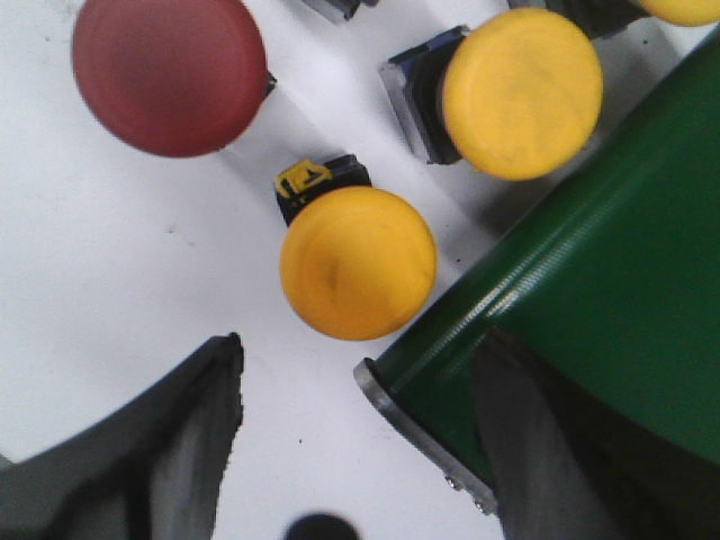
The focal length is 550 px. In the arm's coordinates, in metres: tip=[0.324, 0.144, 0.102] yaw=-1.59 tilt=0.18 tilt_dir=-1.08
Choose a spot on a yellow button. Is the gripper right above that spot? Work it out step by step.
Yellow button: pixel (523, 78)
Spot straight below the gripper: (343, 354)
Gap right in the picture ≈ 0.040 m
Gap up in the picture ≈ 0.068 m
Picture right, in the arm's axes = (cos(yaw), sin(yaw)) = (cos(-1.59), sin(-1.59)) = (-0.019, -1.000)
Picture up, in the arm's axes = (-sin(yaw), cos(yaw)) = (1.000, -0.019)
Move = gap right · picture right + gap up · picture up = 0.040 · (-0.019, -1.000) + 0.068 · (1.000, -0.019) = (0.067, -0.041) m
Target = tip + move = (0.324, 0.144) + (0.067, -0.041) = (0.391, 0.103) m
Length of the move = √(0.067² + (-0.041)²) = 0.079 m
Lined up (within 0.02 m)? 0.079 ≥ 0.02, so no
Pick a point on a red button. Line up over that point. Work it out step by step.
Red button: pixel (171, 72)
Spot straight below the gripper: (343, 354)
Gap right in the picture ≈ -0.037 m
Gap up in the picture ≈ 0.065 m
Picture right, in the arm's axes = (cos(yaw), sin(yaw)) = (cos(-1.59), sin(-1.59)) = (-0.019, -1.000)
Picture up, in the arm's axes = (-sin(yaw), cos(yaw)) = (1.000, -0.019)
Move = gap right · picture right + gap up · picture up = -0.037 · (-0.019, -1.000) + 0.065 · (1.000, -0.019) = (0.066, 0.036) m
Target = tip + move = (0.324, 0.144) + (0.066, 0.036) = (0.390, 0.180) m
Length of the move = √(0.066² + 0.036²) = 0.075 m
Already lined up (within 0.02 m)? 0.075 ≥ 0.02, so no
